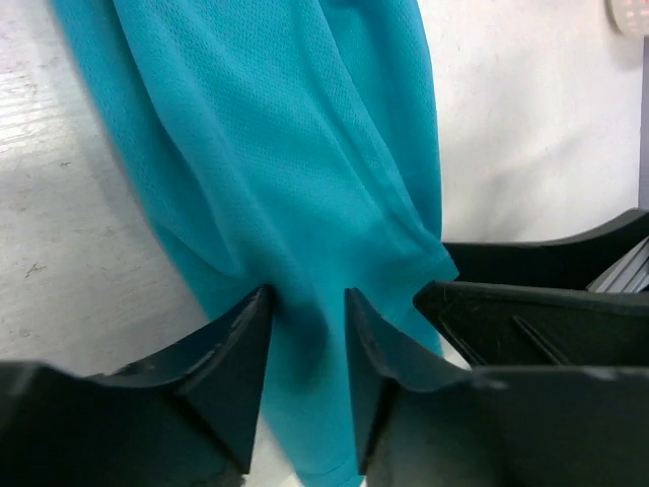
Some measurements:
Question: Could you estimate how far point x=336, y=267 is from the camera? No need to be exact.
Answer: 185 millimetres.

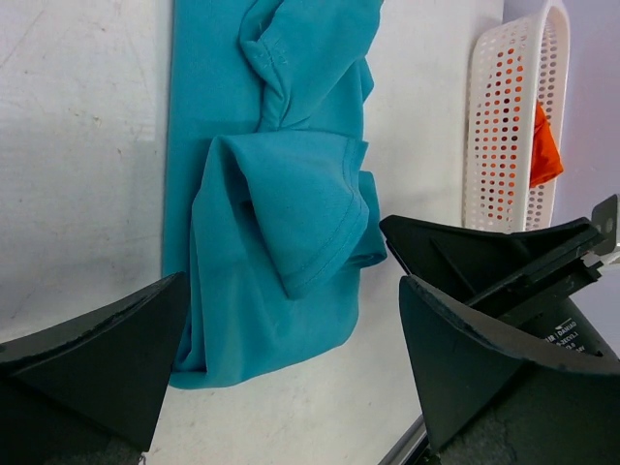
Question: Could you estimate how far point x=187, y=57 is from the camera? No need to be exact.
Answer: 187 millimetres.

